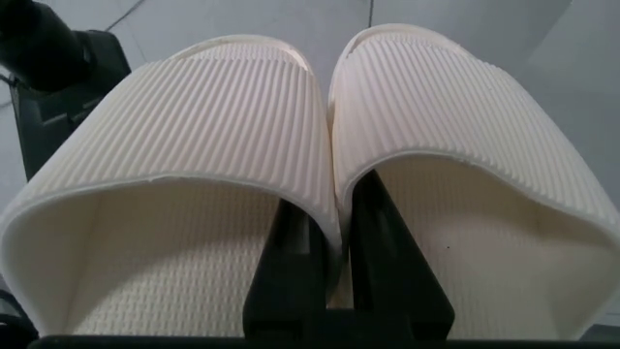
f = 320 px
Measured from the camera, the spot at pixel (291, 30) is 92.7cm away.
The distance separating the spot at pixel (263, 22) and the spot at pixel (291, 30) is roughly 9.4cm.
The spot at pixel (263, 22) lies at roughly 94.9cm from the camera.
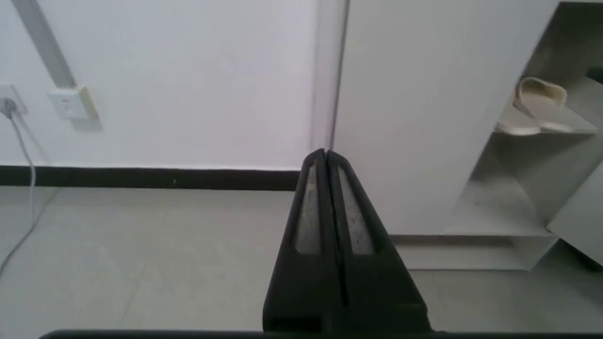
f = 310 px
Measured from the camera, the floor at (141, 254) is 69.1cm away.
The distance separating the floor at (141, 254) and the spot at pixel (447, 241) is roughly 72.1cm.
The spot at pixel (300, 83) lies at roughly 67.1cm from the camera.
